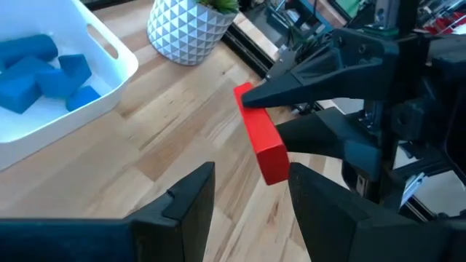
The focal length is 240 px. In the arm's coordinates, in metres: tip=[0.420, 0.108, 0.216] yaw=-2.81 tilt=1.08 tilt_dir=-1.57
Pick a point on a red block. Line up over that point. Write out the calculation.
Red block: pixel (269, 148)
Spot straight below the gripper: (139, 253)
Gap right in the image ≈ 0.004 m
Gap up in the image ≈ 0.012 m
Image right, in the arm's axes = (cos(yaw), sin(yaw)) = (cos(-2.81), sin(-2.81)) = (-0.946, -0.326)
Image up, in the arm's axes = (-sin(yaw), cos(yaw)) = (0.326, -0.946)
Move = gap right × image right + gap up × image up = 0.004 × (-0.946, -0.326) + 0.012 × (0.326, -0.946) = (0.000, -0.013) m
Target = tip + move = (0.420, 0.108) + (0.000, -0.013) = (0.420, 0.095) m
Length of the move = √(0.000² + (-0.013)²) = 0.013 m
Lined up already (within 0.02 m)? 0.013 < 0.02, so yes
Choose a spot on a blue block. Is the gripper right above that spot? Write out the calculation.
Blue block: pixel (86, 94)
Spot straight below the gripper: (139, 253)
Gap right in the image ≈ -0.113 m
Gap up in the image ≈ 0.165 m
Image right, in the arm's axes = (cos(yaw), sin(yaw)) = (cos(-2.81), sin(-2.81)) = (-0.946, -0.326)
Image up, in the arm's axes = (-sin(yaw), cos(yaw)) = (0.326, -0.946)
Move = gap right × image right + gap up × image up = -0.113 × (-0.946, -0.326) + 0.165 × (0.326, -0.946) = (0.161, -0.119) m
Target = tip + move = (0.420, 0.108) + (0.161, -0.119) = (0.581, -0.011) m
Length of the move = √(0.161² + (-0.119)²) = 0.200 m
Lined up (within 0.02 m)? 0.200 ≥ 0.02, so no
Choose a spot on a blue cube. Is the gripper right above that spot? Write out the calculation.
Blue cube: pixel (73, 62)
Spot straight below the gripper: (139, 253)
Gap right in the image ≈ -0.143 m
Gap up in the image ≈ 0.209 m
Image right, in the arm's axes = (cos(yaw), sin(yaw)) = (cos(-2.81), sin(-2.81)) = (-0.946, -0.326)
Image up, in the arm's axes = (-sin(yaw), cos(yaw)) = (0.326, -0.946)
Move = gap right × image right + gap up × image up = -0.143 × (-0.946, -0.326) + 0.209 × (0.326, -0.946) = (0.203, -0.151) m
Target = tip + move = (0.420, 0.108) + (0.203, -0.151) = (0.623, -0.043) m
Length of the move = √(0.203² + (-0.151)²) = 0.253 m
Lined up (within 0.02 m)? 0.253 ≥ 0.02, so no
